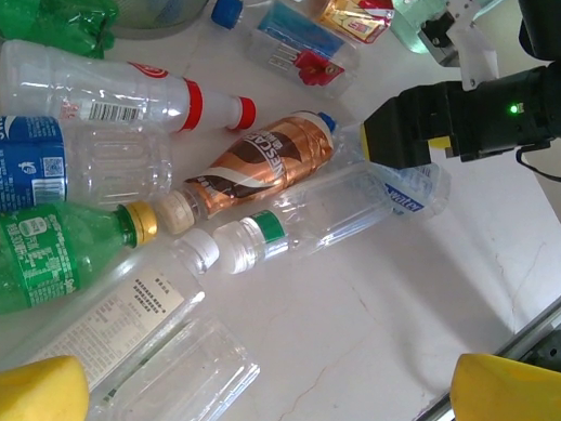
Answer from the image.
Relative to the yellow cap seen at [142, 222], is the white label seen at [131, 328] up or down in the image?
Down.
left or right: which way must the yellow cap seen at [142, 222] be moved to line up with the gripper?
Right.
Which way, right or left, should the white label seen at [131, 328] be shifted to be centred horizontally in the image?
Right.
